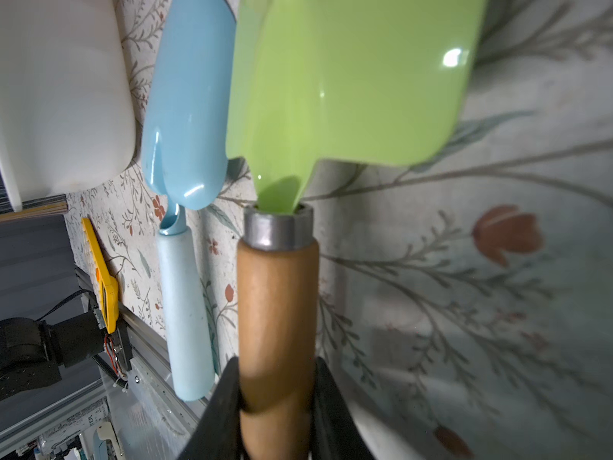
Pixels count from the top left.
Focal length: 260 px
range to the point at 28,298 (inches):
19.8
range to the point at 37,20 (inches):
4.4
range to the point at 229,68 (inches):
3.9
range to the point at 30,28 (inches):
4.3
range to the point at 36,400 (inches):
22.0
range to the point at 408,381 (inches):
3.3
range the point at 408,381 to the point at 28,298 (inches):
30.4
